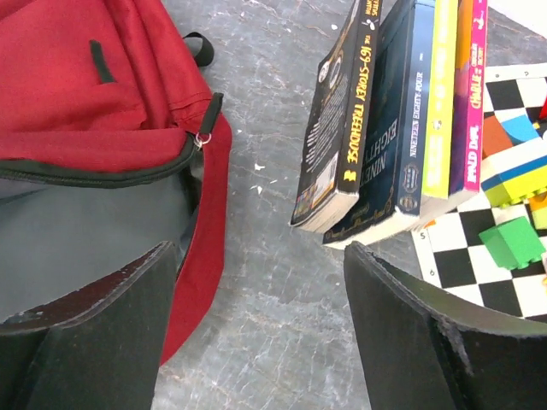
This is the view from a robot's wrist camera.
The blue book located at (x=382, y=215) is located 135 mm from the end effector's fingertips.
